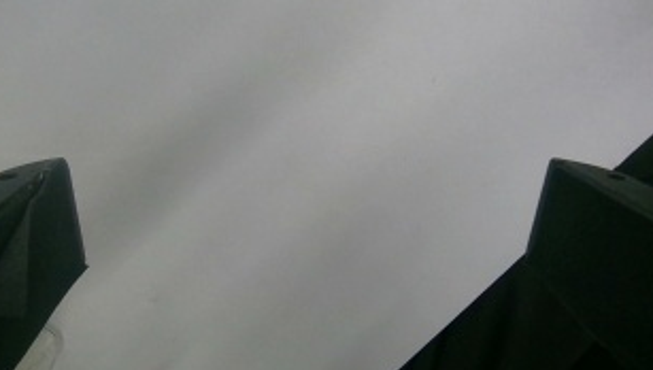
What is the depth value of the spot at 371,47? Around 19.3 centimeters.
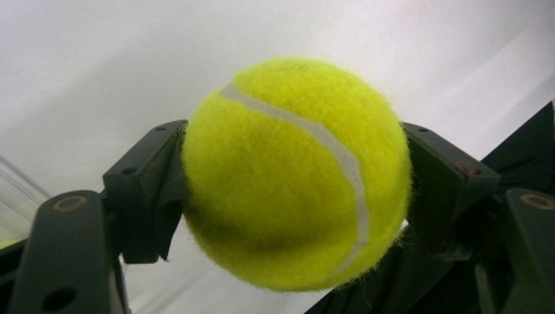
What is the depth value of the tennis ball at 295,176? Around 7.4 centimeters.
